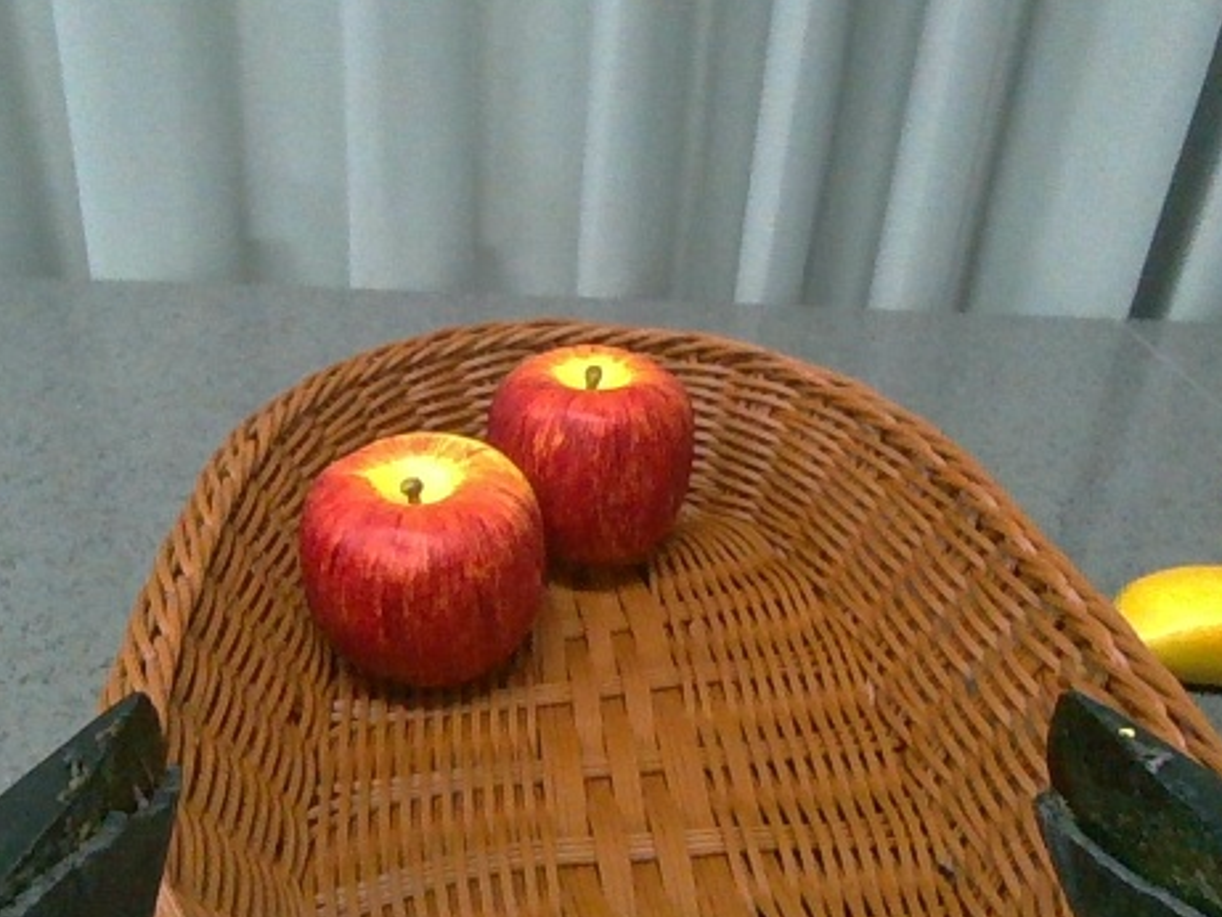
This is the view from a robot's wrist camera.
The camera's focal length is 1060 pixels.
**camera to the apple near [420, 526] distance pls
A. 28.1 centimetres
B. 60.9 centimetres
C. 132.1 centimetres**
A. 28.1 centimetres

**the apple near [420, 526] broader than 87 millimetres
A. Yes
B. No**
B. No

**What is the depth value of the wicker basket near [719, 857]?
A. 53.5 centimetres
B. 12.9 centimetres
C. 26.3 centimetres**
C. 26.3 centimetres

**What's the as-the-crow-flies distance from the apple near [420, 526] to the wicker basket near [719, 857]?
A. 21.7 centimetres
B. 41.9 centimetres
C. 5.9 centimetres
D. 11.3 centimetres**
D. 11.3 centimetres

